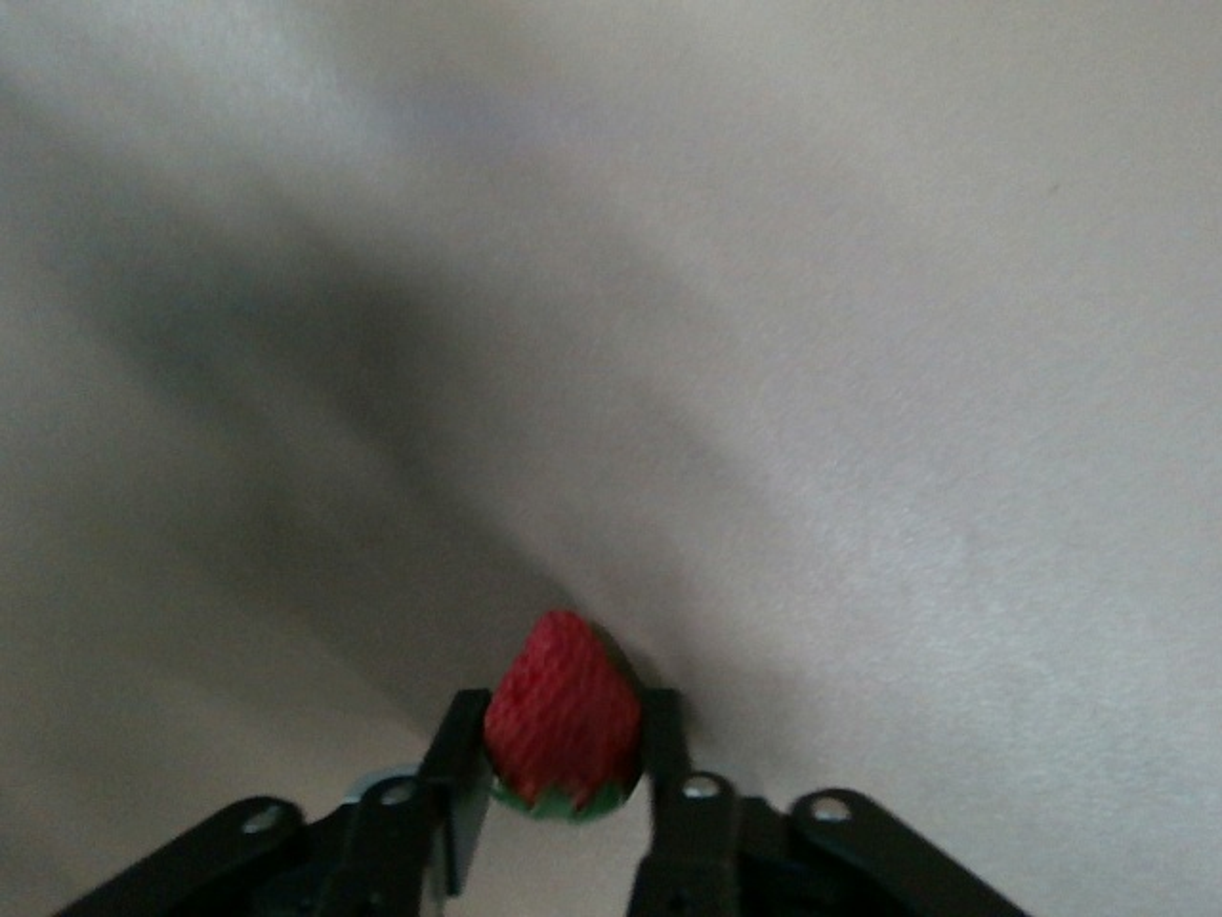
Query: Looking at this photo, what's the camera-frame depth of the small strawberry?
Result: Approx. 13.2 centimeters
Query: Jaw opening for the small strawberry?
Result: Approx. 2.9 centimeters
